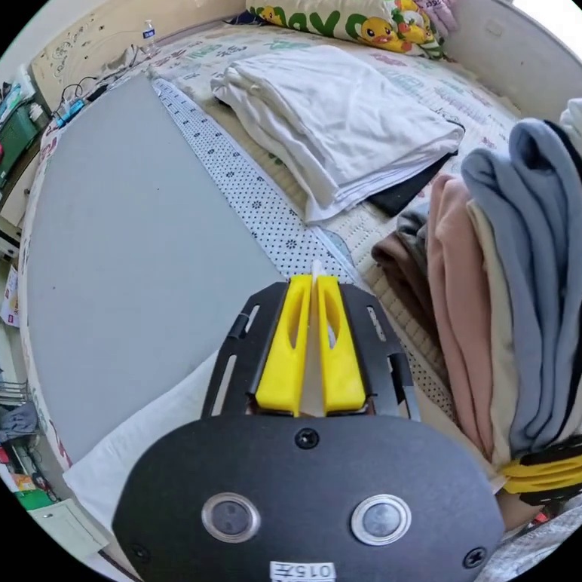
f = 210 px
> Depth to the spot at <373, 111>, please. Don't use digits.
twenty-one centimetres
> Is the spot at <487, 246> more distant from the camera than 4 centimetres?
yes
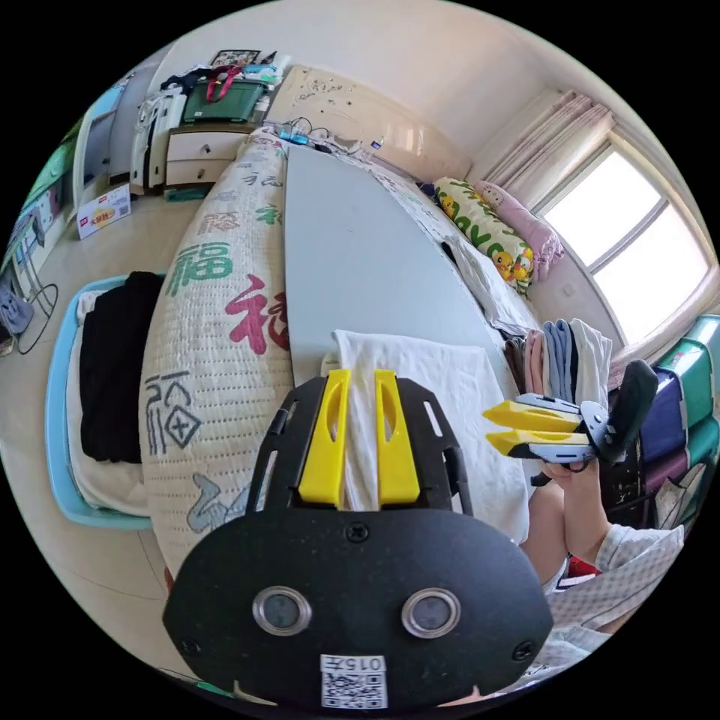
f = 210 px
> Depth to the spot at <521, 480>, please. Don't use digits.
twenty-two centimetres
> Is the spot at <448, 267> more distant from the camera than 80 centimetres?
no
